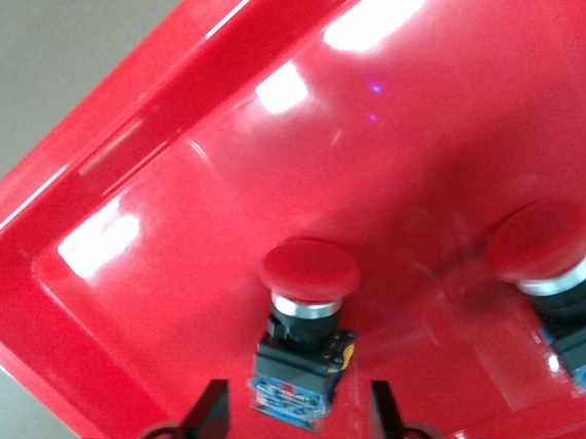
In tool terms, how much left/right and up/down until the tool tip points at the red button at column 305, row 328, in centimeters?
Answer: Right by 0.3 centimetres; up by 3.3 centimetres
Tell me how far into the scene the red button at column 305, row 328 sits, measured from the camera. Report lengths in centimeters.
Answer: 15.2 centimetres
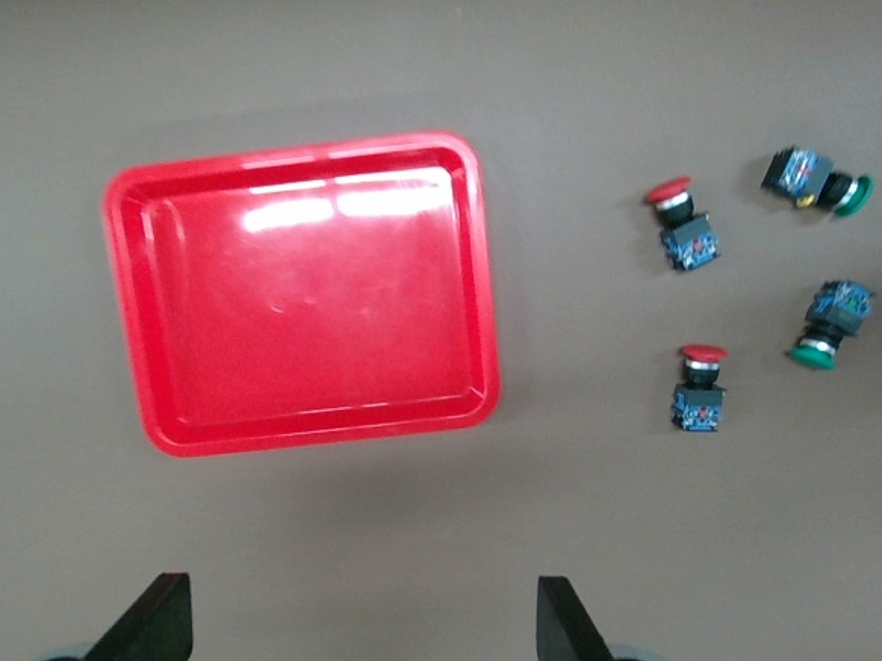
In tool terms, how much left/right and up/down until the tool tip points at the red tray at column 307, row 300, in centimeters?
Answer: Left by 7.9 centimetres; up by 9.0 centimetres
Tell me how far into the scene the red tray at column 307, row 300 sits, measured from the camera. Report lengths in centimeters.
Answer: 54.8 centimetres
